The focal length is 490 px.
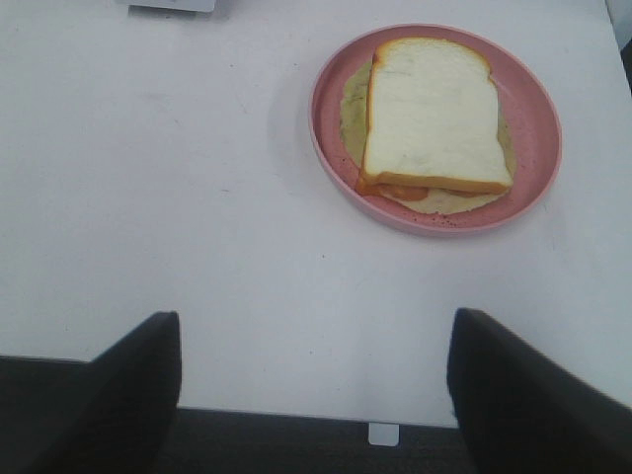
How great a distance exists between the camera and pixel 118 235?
1.247 ft

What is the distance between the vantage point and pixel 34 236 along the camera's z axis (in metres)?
0.38

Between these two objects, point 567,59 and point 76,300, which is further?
point 567,59

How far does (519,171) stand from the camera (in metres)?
0.42

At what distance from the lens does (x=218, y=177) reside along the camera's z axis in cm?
40.7

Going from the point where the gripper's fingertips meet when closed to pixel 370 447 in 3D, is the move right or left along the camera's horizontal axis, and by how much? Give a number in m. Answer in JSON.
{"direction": "right", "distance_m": 0.036}

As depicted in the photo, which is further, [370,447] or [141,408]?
[370,447]

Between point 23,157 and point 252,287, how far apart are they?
218 mm

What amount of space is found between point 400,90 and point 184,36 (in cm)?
21.9

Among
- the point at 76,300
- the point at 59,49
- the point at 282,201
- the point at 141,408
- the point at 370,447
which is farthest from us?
the point at 59,49

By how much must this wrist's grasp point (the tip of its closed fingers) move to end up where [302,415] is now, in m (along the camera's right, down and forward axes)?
(-0.009, 0.101, 0.212)

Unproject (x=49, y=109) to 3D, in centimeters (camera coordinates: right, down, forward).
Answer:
(-22.8, -9.3, 42.6)

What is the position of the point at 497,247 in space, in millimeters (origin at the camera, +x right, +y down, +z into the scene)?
(145, 23, 395)

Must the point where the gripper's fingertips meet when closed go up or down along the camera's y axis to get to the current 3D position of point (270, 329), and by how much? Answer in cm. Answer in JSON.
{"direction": "down", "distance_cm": 4.9}

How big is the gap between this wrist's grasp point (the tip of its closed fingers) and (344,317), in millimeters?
246

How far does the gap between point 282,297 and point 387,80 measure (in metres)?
0.19

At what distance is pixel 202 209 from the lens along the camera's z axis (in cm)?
39.4

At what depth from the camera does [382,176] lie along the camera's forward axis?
0.36 metres

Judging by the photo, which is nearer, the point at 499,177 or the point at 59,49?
the point at 499,177

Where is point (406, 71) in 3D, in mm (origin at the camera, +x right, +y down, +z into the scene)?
(73, -118, 398)

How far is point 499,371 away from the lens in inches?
3.72

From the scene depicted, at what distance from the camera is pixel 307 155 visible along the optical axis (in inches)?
16.59

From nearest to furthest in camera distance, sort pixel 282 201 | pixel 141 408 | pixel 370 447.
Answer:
pixel 141 408, pixel 370 447, pixel 282 201

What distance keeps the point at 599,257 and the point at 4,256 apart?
45.8 centimetres

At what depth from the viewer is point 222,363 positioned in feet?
1.13

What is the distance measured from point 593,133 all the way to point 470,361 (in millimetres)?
421

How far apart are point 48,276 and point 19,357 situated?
0.06m
